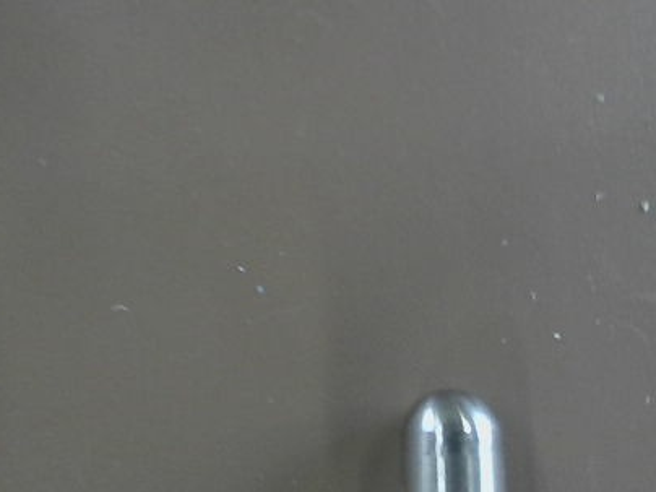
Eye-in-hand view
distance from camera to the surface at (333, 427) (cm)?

22.8 centimetres

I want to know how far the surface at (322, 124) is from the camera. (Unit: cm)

23.6 centimetres

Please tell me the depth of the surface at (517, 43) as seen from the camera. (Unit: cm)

24.0 centimetres

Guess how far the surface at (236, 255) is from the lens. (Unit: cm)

23.2 centimetres

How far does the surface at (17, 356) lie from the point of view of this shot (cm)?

22.8 centimetres

